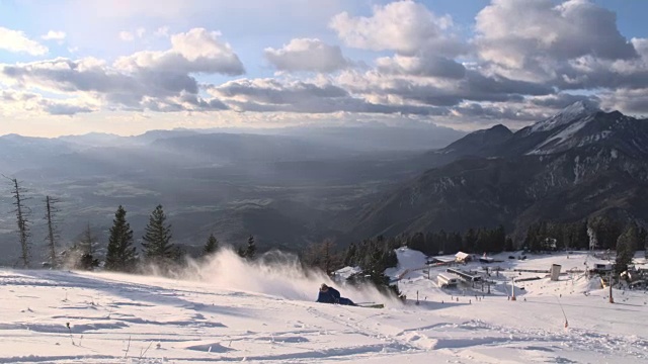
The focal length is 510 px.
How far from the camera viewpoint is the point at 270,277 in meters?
34.1

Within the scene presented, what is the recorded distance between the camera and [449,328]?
16172 mm

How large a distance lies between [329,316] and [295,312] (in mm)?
1160

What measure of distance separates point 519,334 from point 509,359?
3.97 metres

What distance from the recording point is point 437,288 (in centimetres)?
7275

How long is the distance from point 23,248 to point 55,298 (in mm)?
27889

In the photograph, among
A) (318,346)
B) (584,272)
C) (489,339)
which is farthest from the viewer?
(584,272)

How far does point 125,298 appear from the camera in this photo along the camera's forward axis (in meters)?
16.9

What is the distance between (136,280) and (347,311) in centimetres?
1163

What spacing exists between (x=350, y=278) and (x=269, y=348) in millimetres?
56071

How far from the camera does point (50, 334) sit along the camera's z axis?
10.7 meters

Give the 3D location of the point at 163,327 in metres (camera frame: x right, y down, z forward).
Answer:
(-4.02, 3.64, 12.74)

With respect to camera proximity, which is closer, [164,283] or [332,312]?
[332,312]

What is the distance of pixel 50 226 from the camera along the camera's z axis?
4109cm

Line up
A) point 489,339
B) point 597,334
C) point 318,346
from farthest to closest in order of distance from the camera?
point 597,334
point 489,339
point 318,346

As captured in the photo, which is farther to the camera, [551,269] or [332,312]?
[551,269]

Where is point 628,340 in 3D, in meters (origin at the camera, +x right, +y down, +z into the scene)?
(10.06, 5.24, 16.83)

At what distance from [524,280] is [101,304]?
230 ft

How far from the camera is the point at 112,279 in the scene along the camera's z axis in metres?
23.3

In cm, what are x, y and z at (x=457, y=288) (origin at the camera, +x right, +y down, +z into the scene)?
(1902, 1526, 7269)

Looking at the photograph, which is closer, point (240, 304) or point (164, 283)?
point (240, 304)

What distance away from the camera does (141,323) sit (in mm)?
12961

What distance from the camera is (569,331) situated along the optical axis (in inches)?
717
